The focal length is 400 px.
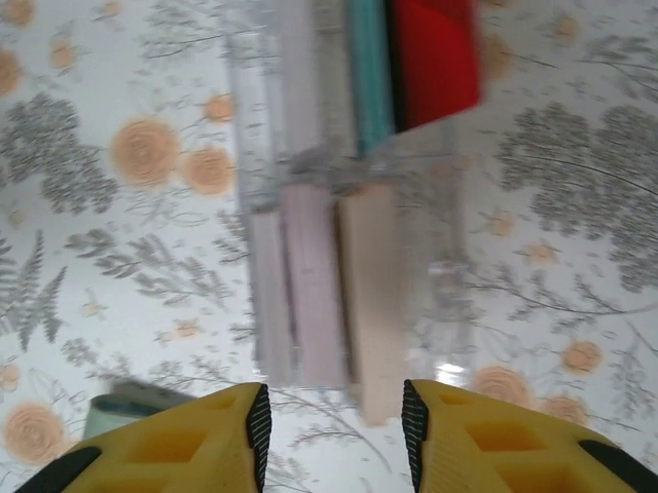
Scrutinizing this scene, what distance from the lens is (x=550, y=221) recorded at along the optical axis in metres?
0.234

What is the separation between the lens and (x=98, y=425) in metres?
0.231

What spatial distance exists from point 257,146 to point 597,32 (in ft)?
0.681

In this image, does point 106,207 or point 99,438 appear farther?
point 106,207

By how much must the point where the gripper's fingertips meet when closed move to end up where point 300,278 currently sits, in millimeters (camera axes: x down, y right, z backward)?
(-22, -14, -74)

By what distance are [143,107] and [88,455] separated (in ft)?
0.751

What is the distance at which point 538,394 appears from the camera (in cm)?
23.9

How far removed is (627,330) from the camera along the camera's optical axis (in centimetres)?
23.5

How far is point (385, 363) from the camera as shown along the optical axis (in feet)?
0.482

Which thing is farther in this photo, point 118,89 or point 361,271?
point 118,89

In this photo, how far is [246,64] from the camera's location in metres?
0.238

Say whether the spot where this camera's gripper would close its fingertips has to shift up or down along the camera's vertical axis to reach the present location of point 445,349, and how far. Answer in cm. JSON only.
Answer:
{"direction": "down", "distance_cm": 2.7}

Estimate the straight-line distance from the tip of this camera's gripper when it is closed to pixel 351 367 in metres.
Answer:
0.072

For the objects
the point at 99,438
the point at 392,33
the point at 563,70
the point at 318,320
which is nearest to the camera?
the point at 99,438

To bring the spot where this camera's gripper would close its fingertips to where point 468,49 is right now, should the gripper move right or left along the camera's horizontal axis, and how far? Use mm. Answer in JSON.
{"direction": "right", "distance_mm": 41}

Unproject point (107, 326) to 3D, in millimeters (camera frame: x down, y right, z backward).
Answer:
(50, -141, -250)

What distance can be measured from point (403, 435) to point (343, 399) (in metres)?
0.043

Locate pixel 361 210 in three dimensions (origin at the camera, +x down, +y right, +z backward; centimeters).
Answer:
(-1.3, 1.1, -14.5)

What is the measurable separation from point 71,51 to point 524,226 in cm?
29.4

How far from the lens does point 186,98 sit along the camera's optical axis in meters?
0.241

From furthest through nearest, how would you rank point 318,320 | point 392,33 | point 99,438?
point 318,320 > point 392,33 > point 99,438

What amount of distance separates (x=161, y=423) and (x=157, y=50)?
0.238m

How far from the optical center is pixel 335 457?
0.247m

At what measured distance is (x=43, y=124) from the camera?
24.6 cm

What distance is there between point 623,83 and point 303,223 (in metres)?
0.209

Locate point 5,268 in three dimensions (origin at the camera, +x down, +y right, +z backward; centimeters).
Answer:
(1.4, -20.7, -25.1)
